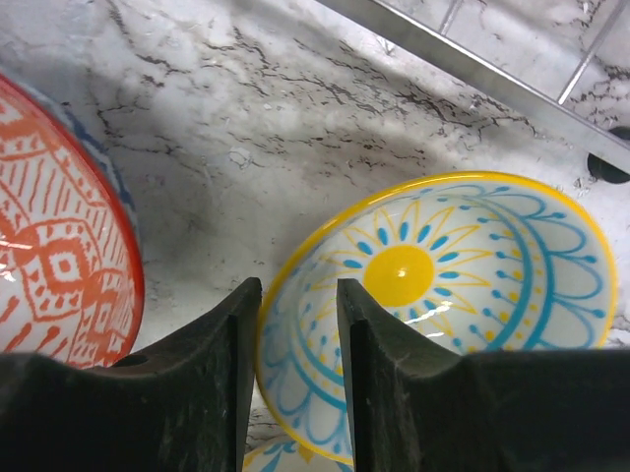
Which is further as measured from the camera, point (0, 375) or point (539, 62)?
point (539, 62)

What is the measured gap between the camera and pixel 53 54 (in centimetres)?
12.6

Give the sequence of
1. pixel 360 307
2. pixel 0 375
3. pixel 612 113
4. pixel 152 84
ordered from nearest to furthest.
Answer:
pixel 0 375 < pixel 360 307 < pixel 152 84 < pixel 612 113

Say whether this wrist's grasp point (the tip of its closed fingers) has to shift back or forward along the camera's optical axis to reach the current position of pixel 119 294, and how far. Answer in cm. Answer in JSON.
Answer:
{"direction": "back", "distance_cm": 2.4}

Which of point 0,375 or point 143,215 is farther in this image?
point 143,215

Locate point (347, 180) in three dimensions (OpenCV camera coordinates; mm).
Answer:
(13, -23, 157)

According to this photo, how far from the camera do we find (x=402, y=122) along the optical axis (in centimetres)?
14.9

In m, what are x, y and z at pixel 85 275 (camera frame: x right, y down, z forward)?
(-0.085, 0.014, 0.142)

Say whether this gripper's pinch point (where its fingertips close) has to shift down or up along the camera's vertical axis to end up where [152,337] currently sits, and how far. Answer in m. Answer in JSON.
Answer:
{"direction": "down", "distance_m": 0.028}

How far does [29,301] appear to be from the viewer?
143mm

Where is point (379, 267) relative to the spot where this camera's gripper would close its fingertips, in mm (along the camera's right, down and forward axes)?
(34, -5, 17)

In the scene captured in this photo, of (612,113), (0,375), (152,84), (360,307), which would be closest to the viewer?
(0,375)

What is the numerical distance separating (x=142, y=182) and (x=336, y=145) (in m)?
0.08

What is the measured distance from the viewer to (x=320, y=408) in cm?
15.8

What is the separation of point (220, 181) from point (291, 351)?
7.2 cm

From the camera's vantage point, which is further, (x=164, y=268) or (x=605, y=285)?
(x=164, y=268)

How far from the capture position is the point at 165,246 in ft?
0.53

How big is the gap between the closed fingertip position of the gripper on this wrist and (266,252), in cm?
2.6

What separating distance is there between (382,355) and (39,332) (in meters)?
0.13

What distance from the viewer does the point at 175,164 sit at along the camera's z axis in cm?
14.6

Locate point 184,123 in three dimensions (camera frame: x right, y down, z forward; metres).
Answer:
(-0.048, -0.042, 0.140)

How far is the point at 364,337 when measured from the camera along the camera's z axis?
0.297 feet

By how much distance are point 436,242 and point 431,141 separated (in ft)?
0.14

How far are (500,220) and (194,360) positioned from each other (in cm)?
12.1

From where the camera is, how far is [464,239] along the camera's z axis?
0.16 m

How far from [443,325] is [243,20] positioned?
14.8 centimetres

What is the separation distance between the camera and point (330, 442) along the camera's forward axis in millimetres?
154
